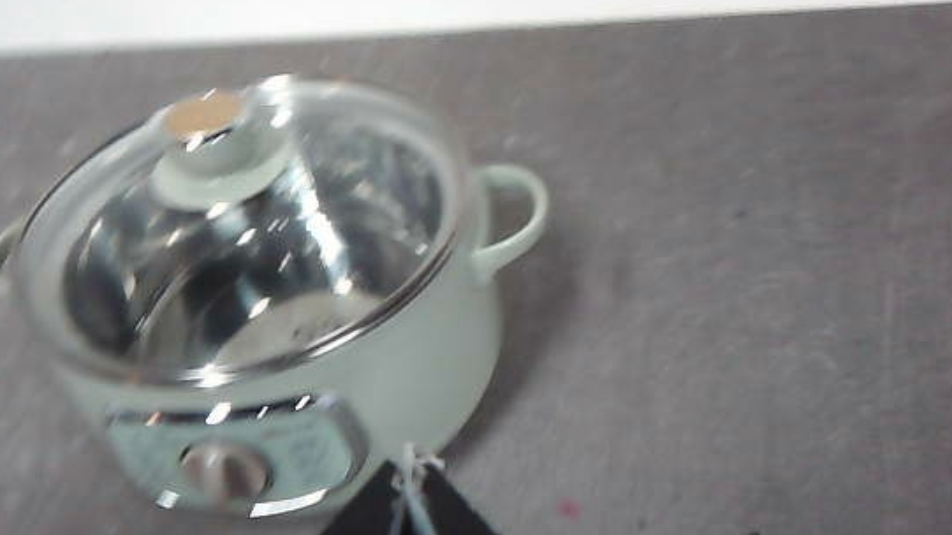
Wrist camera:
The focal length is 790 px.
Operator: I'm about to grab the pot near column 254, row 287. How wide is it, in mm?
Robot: 225mm
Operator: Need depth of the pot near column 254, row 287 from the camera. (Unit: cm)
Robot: 52.1cm
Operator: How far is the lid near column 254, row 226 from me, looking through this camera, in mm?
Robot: 498mm
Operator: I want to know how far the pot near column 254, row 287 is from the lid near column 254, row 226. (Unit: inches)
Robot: 1.7in
